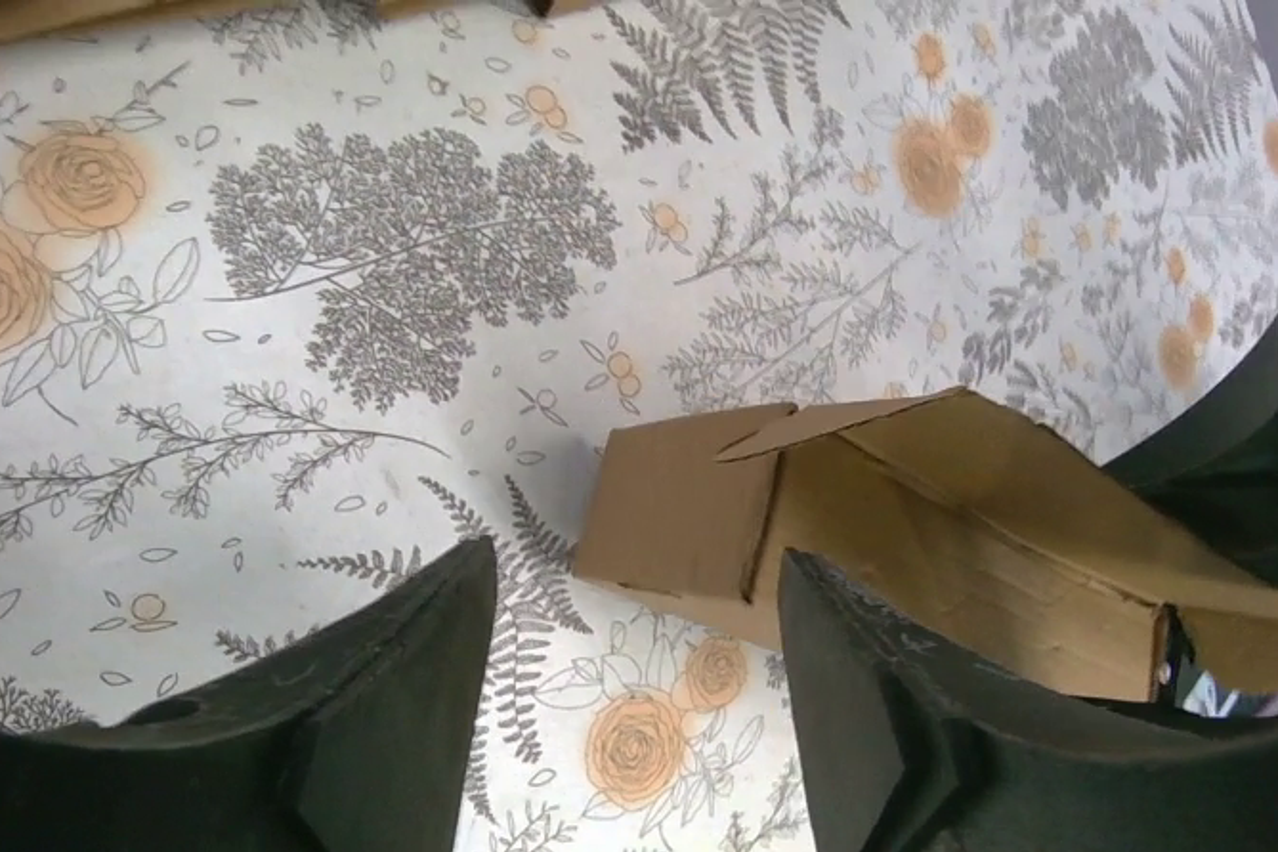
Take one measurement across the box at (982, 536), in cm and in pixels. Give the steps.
Real span ≈ 18.0 cm
Opposite edges: (598, 478), (1254, 577)
Span in pixels = √((1254 − 598)² + (577 − 478)²) = 663 px
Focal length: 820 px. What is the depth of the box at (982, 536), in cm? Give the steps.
Depth = focal length × real span ÷ span in pixels = 820 × 18.0 ÷ 663 = 22.3 cm
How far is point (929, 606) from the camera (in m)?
0.212
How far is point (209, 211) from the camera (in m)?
0.231
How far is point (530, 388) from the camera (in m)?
0.277
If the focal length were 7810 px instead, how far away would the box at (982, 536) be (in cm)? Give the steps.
Depth = focal length × real span ÷ span in pixels = 7810 × 18.0 ÷ 663 = 212.0 cm
